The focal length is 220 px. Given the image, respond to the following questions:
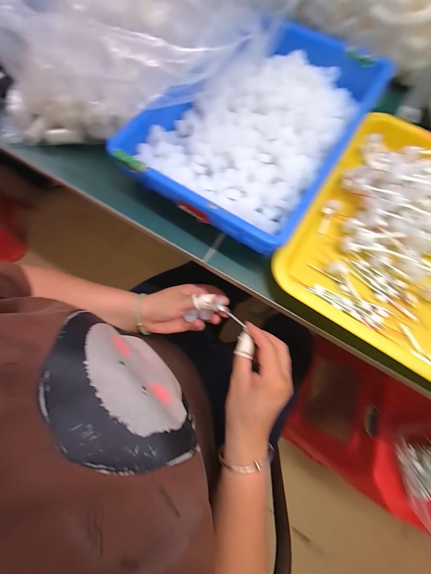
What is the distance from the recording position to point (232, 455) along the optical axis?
10.54 inches

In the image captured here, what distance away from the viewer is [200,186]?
0.920 feet

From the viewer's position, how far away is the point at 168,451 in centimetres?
21.5

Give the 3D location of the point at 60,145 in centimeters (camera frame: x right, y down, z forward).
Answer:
(-24.0, -22.3, 32.1)

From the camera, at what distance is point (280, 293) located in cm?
29.5

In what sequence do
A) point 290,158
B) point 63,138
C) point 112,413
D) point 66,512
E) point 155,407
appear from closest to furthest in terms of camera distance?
point 66,512, point 112,413, point 155,407, point 290,158, point 63,138

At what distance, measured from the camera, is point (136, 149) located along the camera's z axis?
27.3 cm

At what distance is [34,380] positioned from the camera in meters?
0.191

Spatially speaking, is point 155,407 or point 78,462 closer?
point 78,462

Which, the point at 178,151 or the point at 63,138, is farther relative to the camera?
the point at 63,138

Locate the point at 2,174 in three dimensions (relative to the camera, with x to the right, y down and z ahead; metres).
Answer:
(-0.970, -0.528, 0.963)

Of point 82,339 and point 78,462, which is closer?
point 78,462

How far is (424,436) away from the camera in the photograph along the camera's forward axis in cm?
44.2

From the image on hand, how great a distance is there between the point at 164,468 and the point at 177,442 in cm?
2.4

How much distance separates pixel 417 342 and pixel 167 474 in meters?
0.293

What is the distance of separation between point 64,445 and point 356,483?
57.5 centimetres

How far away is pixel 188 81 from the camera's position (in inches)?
10.07

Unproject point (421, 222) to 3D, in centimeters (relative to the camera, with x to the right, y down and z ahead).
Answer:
(24.6, -8.0, 25.4)

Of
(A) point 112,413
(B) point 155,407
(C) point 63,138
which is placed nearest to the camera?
(A) point 112,413

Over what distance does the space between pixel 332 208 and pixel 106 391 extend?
0.336m

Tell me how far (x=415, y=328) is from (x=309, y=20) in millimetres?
513

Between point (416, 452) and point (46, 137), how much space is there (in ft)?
2.738

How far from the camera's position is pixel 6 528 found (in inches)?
6.13
